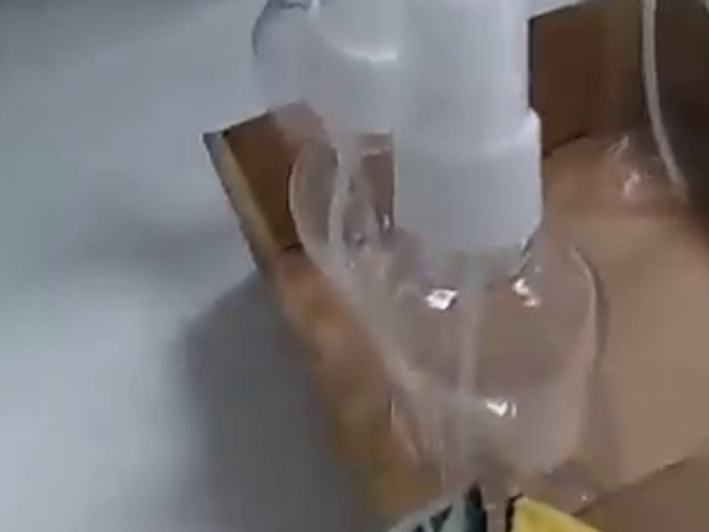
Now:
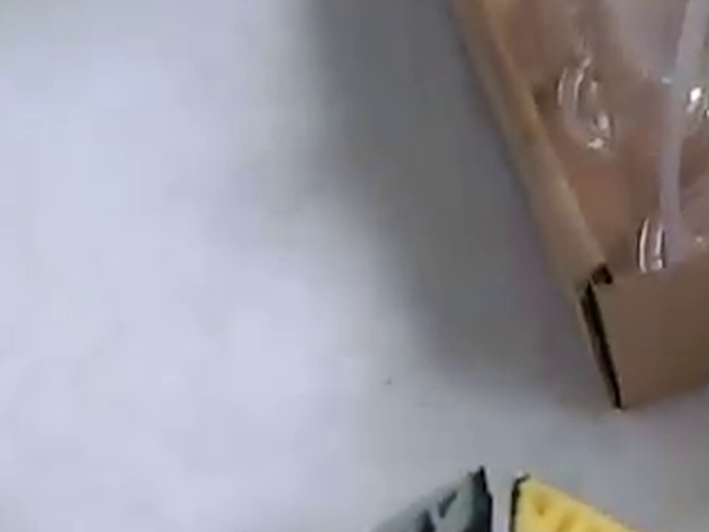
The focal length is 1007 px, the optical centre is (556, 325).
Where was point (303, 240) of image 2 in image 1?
out of view
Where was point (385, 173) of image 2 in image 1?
[242, 491]
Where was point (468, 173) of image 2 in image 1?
[312, 486]
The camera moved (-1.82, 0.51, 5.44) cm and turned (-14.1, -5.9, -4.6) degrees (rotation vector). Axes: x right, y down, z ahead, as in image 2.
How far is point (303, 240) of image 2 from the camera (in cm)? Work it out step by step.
Same point in image 1: out of view, so can't triangulate
Depth by eye ~ 22.6 cm
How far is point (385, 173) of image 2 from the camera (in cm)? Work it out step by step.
Same point in image 1: (242, 491)
Lens distortion: small
Corrected for the turn = (242, 491) rotated by (14.1, 5.9, 4.6) degrees = (353, 220)
Shift in y = 220 - 173 = 47 px
Pixels from centre = 220 - 325 = -105 px
Depth = (focal length * move down - pixels from centre * move ahead) / shift = (1007 * 0.51 - (-105) * 5.44) / 47 = (513.57 - (-571.2)) / 47 = 1084.77 / 47 = 23.1 cm
